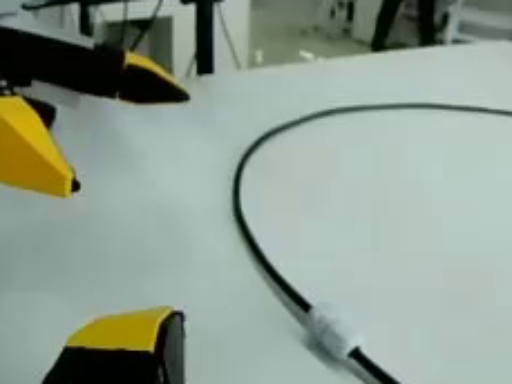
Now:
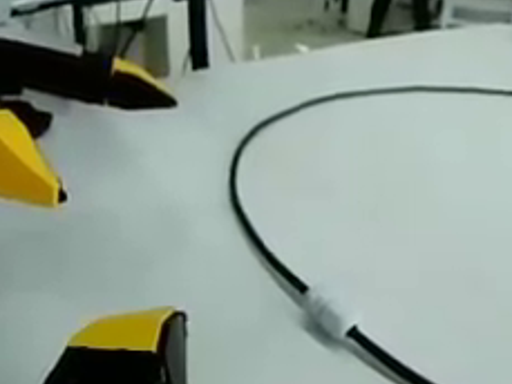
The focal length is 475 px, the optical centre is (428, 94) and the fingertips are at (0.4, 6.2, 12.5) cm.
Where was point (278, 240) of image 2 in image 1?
[280, 255]
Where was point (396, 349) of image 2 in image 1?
[397, 372]
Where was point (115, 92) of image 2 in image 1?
[126, 86]
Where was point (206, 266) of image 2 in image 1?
[208, 275]
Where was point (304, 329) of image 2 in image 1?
[306, 347]
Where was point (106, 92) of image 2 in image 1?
[117, 86]
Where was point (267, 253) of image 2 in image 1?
[269, 268]
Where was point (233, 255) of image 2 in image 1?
[235, 266]
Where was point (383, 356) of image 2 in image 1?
[385, 378]
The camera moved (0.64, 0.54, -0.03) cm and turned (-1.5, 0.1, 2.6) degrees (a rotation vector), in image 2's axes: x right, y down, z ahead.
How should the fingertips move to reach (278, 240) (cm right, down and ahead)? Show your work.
Match in image 1: (280, 255)
Lens distortion: too large to triangulate
Estimated depth ≈ 30.0 cm
Right of the camera ≈ -10.2 cm
Down from the camera ≈ 9.9 cm
Offset = (right, down, depth) - fingertips = (-10.2, 9.9, 30.0) - (0.4, 6.2, 12.5) = (-10.6, 3.7, 17.5) cm
Would closing now pinch that exact spot? no
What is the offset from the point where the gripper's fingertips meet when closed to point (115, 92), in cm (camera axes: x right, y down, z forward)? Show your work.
Match in image 1: (126, 86)
Lens distortion: too large to triangulate
Estimated depth ≈ 24.8 cm
Right of the camera ≈ -19.4 cm
Down from the camera ≈ -0.1 cm
Offset = (right, down, depth) - fingertips = (-19.4, -0.1, 24.8) - (0.4, 6.2, 12.5) = (-19.8, -6.3, 12.3) cm
Would closing now pinch that exact spot? no
